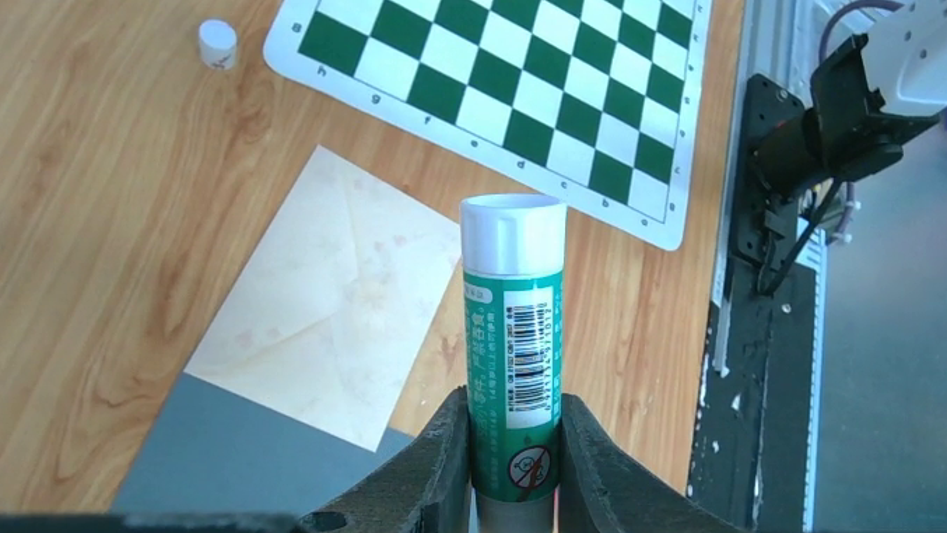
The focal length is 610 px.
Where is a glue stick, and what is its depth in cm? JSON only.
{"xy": [514, 223], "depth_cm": 10.4}
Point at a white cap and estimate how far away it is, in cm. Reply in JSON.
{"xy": [514, 522], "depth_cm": 12.5}
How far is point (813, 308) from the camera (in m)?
0.55
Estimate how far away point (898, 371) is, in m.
0.59
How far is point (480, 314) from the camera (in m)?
0.11
